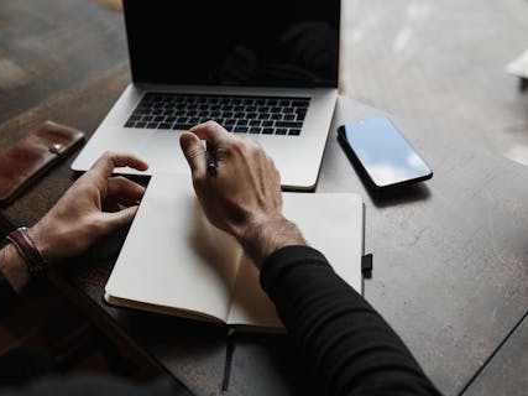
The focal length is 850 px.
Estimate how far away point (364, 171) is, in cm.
108.5
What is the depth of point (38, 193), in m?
1.14
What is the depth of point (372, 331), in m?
0.87
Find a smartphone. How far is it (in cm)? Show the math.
Location: (382, 154)
Edges: (343, 125), (424, 180)
Size in the image = √((424 − 343)² + (180 − 125)²) = 98 px
Actual size ≈ 12.6 cm
Distance from the camera = focal length × actual size ÷ size in the image = 850 × 12.6 ÷ 98 = 109.3 cm
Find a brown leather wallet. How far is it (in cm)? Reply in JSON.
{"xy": [25, 161], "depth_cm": 116.7}
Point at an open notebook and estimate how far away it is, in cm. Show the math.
Location: (217, 259)
Edges: (113, 271), (362, 236)
Size in the image = √((362 − 113)² + (271 − 236)²) = 251 px
Actual size ≈ 29.1 cm
Distance from the camera = focal length × actual size ÷ size in the image = 850 × 29.1 ÷ 251 = 98.5 cm
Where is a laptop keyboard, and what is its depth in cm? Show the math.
Location: (221, 113)
Edges: (132, 113), (306, 113)
Size in the image = 306 − 132 = 174 px
Actual size ≈ 24.4 cm
Distance from the camera = focal length × actual size ÷ size in the image = 850 × 24.4 ÷ 174 = 119.2 cm
